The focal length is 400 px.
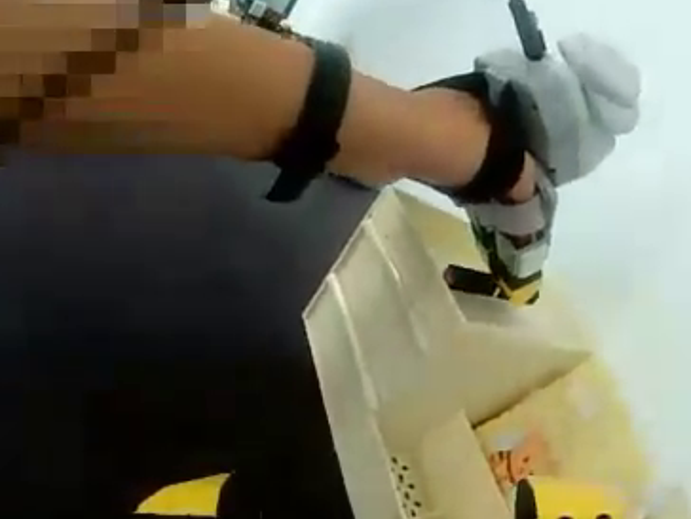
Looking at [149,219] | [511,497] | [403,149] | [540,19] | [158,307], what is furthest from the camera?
[540,19]

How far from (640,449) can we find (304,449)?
23.6 cm

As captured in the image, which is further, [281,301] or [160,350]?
[281,301]

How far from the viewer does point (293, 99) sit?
14.5 centimetres

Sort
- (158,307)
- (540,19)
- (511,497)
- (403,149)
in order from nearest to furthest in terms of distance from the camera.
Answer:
(403,149), (511,497), (158,307), (540,19)

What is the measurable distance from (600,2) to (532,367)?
0.474 metres

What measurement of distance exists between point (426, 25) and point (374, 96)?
2.420 ft

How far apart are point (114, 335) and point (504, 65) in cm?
30.0

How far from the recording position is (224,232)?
1.342ft

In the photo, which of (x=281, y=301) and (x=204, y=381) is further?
(x=281, y=301)

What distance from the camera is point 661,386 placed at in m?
0.245

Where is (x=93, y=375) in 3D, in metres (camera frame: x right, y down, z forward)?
(-0.169, 0.071, 0.221)

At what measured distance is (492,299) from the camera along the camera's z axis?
28.9 centimetres

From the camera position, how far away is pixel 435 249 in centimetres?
30.8

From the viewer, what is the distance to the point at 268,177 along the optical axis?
21.71 inches

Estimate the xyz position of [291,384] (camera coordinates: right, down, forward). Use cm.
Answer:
(-4.4, 9.8, 30.5)

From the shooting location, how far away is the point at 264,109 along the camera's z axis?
14.4 centimetres

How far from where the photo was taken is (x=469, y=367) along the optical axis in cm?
23.1

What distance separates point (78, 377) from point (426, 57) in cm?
74.8

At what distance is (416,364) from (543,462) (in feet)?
0.432

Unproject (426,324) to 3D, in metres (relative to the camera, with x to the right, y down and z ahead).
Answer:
(0.046, 0.037, 0.225)

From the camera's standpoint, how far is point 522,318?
281mm

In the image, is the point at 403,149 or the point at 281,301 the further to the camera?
the point at 281,301
